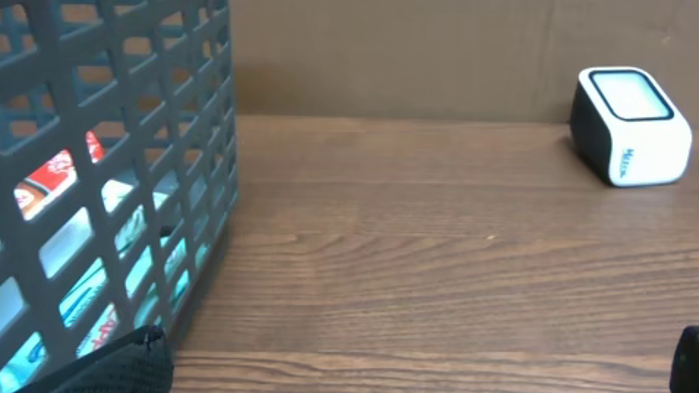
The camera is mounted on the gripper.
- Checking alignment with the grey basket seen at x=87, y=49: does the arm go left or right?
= left
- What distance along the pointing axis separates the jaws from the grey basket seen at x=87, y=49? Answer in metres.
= 0.093
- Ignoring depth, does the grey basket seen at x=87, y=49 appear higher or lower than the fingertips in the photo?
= higher
